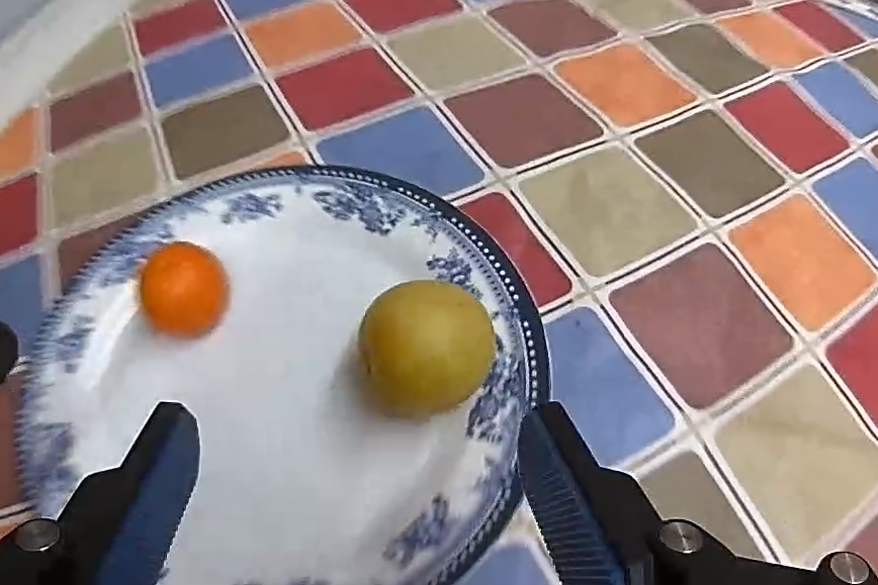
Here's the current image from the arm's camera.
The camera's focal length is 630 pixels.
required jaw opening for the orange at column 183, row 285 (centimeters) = 3.8
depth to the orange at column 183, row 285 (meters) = 0.244
